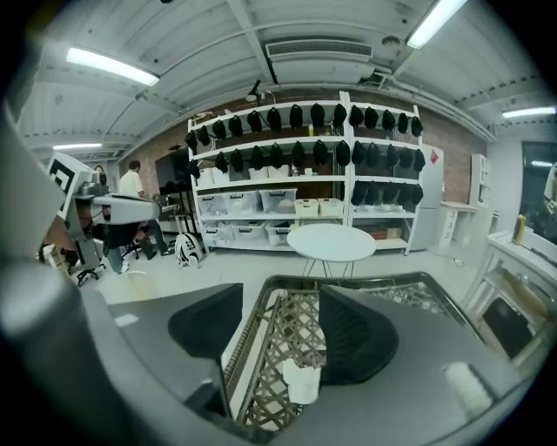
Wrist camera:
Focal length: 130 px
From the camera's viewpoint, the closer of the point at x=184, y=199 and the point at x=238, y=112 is the point at x=238, y=112.
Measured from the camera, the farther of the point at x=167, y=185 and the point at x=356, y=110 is the point at x=167, y=185.
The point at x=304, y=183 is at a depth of 6.4 feet.
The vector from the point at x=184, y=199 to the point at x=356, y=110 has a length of 10.0 feet.
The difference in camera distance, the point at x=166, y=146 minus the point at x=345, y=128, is 3.4 feet.
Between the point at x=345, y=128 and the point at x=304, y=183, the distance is 3.2 feet.
